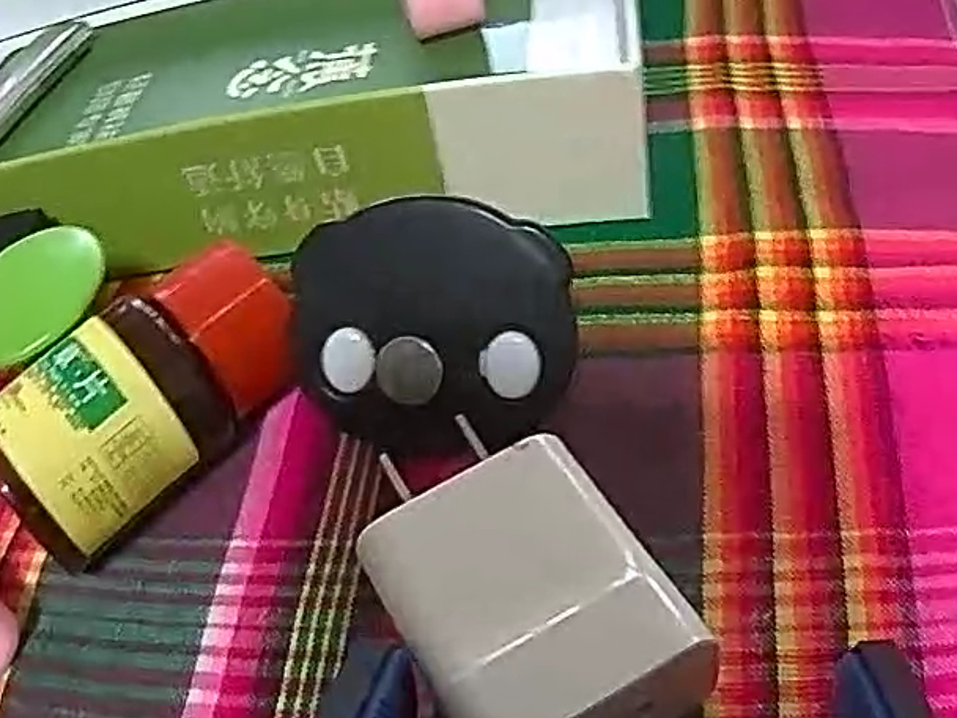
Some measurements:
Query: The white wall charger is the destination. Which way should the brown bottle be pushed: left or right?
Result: Right.
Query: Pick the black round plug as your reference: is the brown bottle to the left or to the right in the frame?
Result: Left.
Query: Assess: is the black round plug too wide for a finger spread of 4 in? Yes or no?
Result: No.
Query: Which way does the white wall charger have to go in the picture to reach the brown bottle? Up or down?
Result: Up.
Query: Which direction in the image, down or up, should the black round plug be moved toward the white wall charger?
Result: Down.
